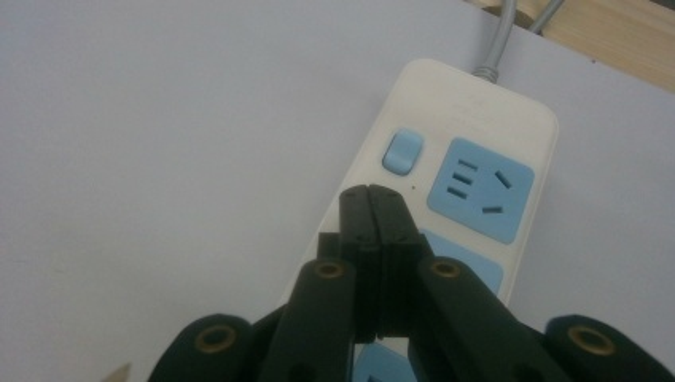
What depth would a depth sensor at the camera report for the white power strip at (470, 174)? about 13.7 cm
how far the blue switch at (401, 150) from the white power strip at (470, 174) about 2.9 cm
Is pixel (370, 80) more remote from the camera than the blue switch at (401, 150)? yes
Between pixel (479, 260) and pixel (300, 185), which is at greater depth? pixel (300, 185)
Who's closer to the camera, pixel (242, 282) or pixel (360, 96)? pixel (242, 282)
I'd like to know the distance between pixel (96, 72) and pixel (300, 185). about 12.9 cm
